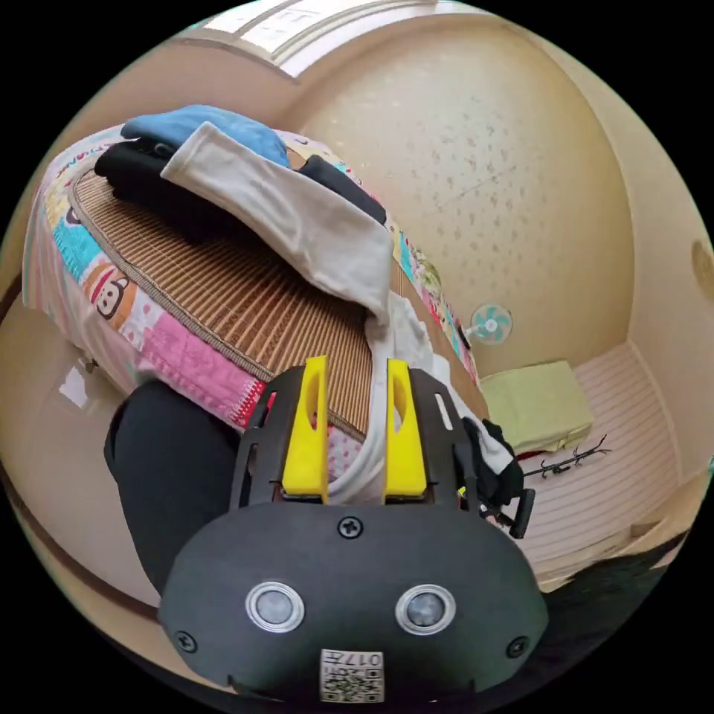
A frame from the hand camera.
Does the spot at (507, 314) sit beyond the 600mm mark from the camera?
Answer:
Yes.
is the spot at (270, 300) closer than 380mm to the camera
Answer:
Yes.
Work out how far the spot at (251, 383) is from the camera's viewpoint. A rough figure will do.
Answer:
210mm.
camera to the spot at (193, 301) distance pls
A rough figure will do.
Answer:
179mm.
the depth at the spot at (512, 266)? A rough figure will do.
Answer:
1403mm.
